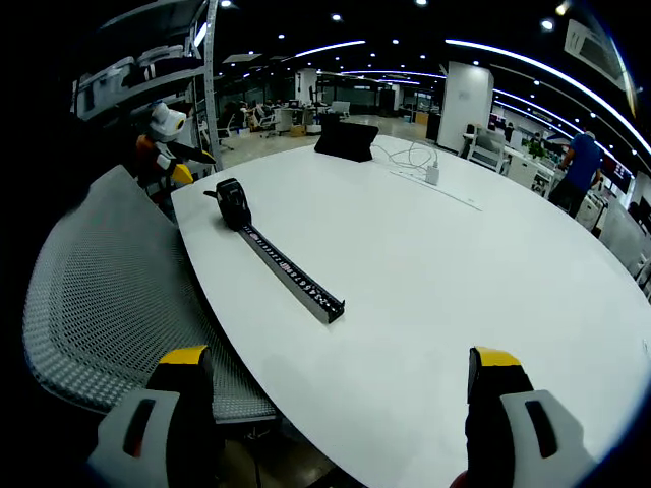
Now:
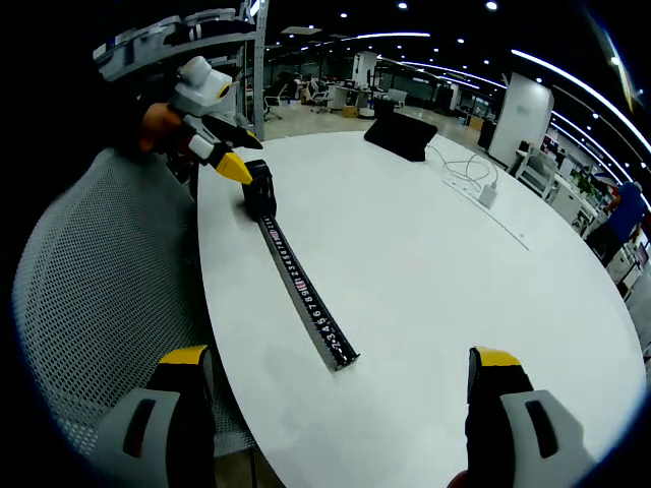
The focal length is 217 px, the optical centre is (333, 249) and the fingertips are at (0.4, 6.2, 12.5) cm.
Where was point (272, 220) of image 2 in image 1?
[249, 226]
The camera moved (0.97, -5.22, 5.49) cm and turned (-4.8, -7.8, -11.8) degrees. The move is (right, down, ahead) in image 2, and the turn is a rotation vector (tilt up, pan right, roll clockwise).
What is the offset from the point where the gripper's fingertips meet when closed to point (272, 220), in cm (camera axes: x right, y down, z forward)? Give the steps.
Same point in image 1: (249, 226)
Lens distortion: small
Corrected for the turn = (249, 226) rotated by (4.8, 7.8, 11.8) degrees = (288, 195)
Shift in y = 195 - 220 = -25 px
Pixels from centre = 195 - 249 = -54 px
Depth = (focal length · move down - pixels from centre · move ahead) / shift = (217 · (-5.22) - (-54) · 5.49) / (-25) = (-1132.74 - (-296.46)) / (-25) = -836.28 / (-25) = 33.5 cm
Right of the camera ≈ -9.9 cm
Down from the camera ≈ -4.8 cm
Offset = (right, down, depth) - fingertips = (-9.9, -4.8, 33.5) - (0.4, 6.2, 12.5) = (-10.3, -11.0, 21.0) cm
Would the fingertips close on that exact spot? no
